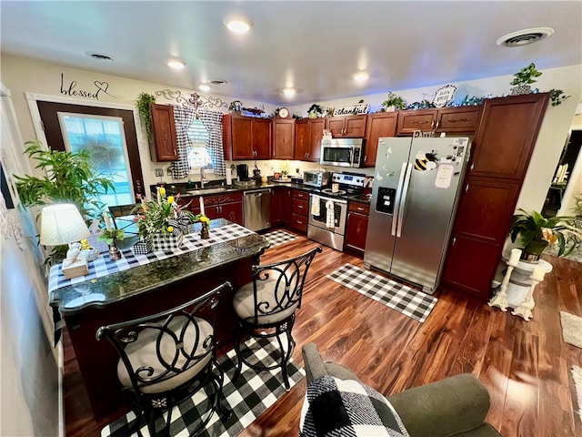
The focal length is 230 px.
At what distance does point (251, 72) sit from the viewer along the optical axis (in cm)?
271

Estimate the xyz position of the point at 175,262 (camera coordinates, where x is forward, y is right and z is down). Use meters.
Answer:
(1.51, -0.76, 0.29)

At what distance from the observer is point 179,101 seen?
363cm

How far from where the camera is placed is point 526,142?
2.17 meters

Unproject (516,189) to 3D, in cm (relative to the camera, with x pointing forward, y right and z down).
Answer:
(229, 227, -29)

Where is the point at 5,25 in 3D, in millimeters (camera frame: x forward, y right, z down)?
(1688, -2107, -1428)

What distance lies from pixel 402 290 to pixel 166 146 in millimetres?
3901

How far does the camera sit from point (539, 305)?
2.65 meters

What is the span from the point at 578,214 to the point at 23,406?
718 cm

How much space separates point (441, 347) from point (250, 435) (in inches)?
68.2

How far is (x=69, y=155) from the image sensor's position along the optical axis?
190 cm

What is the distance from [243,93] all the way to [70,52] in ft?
7.10

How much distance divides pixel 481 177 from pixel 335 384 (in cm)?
275

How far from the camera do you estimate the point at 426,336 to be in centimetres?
216

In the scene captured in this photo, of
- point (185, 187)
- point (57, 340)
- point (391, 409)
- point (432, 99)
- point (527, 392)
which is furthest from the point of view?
point (185, 187)

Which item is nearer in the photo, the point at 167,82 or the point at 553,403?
the point at 553,403

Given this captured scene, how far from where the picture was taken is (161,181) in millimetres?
3689

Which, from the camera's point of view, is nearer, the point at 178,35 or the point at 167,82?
the point at 178,35

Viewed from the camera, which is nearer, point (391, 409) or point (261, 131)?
point (391, 409)

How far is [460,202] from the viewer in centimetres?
262

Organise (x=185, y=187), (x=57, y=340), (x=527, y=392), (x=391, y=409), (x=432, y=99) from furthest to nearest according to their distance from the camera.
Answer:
1. (x=185, y=187)
2. (x=432, y=99)
3. (x=527, y=392)
4. (x=57, y=340)
5. (x=391, y=409)

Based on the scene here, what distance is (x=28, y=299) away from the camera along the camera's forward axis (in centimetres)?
137

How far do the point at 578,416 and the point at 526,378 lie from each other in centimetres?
28
